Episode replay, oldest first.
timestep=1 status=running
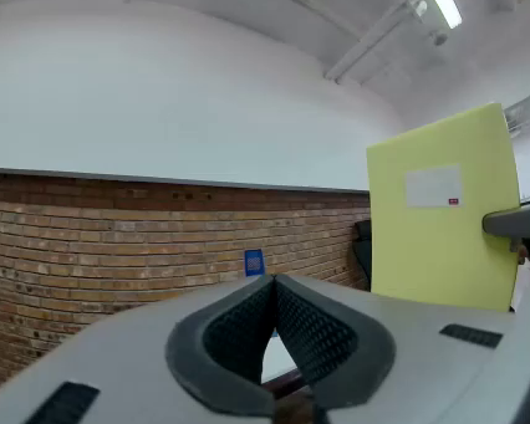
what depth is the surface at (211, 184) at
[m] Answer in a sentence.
Relative to the camera, the surface at (211, 184) sits at a depth of 1.01 metres.

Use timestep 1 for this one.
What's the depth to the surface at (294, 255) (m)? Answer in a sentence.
The camera sees the surface at (294, 255) at a depth of 1.28 metres.

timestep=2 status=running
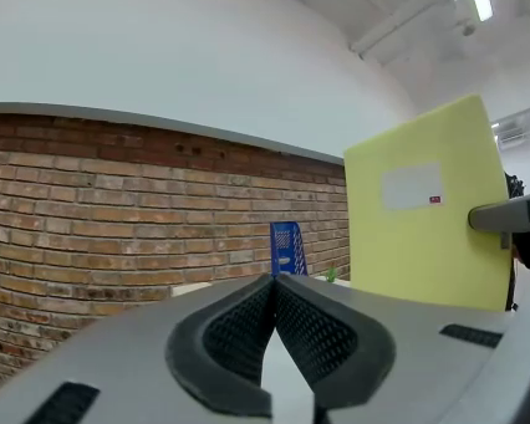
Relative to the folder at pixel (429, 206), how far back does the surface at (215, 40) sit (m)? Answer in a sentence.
The surface at (215, 40) is farther from the camera than the folder at pixel (429, 206) by 0.50 metres.

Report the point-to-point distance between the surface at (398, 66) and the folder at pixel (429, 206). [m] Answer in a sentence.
Between the surface at (398, 66) and the folder at pixel (429, 206), the distance is 3.19 metres.

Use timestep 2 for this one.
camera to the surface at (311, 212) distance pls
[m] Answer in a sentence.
The surface at (311, 212) sits 1.07 metres from the camera.

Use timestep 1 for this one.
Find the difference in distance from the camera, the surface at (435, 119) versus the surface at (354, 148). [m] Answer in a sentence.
The surface at (435, 119) is more remote from the camera than the surface at (354, 148) by 0.48 metres.

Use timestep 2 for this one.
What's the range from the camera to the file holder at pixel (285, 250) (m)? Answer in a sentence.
Looking through the camera, the file holder at pixel (285, 250) is about 0.64 metres away.

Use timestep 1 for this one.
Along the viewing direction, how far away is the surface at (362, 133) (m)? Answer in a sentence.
The surface at (362, 133) lies at roughly 1.81 metres from the camera.

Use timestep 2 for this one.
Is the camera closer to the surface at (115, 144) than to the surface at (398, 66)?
Yes.

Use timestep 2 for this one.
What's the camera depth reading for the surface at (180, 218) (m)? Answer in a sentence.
The camera is separated from the surface at (180, 218) by 0.72 metres.

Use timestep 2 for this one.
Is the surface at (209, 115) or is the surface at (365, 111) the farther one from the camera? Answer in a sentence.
Between the surface at (209, 115) and the surface at (365, 111), the more distant from the lens is the surface at (365, 111).

